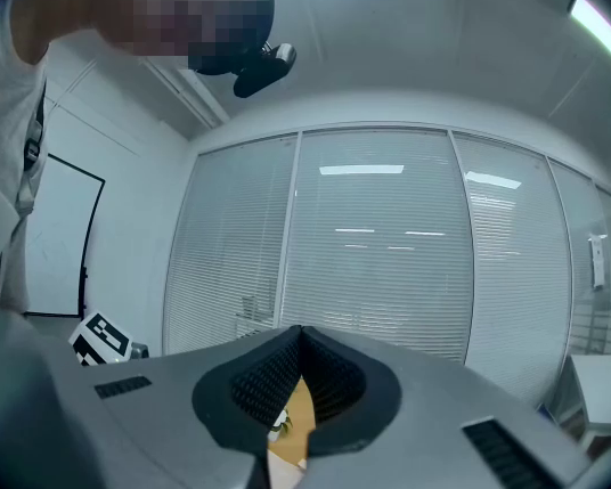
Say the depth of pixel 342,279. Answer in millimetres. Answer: 939 mm, roughly.
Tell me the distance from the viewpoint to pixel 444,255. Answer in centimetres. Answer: Around 81.1 cm.
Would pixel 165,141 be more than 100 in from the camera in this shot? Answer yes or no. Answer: no
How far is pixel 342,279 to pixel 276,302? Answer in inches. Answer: Around 16.5 in, point to point.
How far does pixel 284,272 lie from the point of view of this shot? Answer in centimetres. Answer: Approximately 103.1 cm.
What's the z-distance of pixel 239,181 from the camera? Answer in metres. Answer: 1.279 m or so.
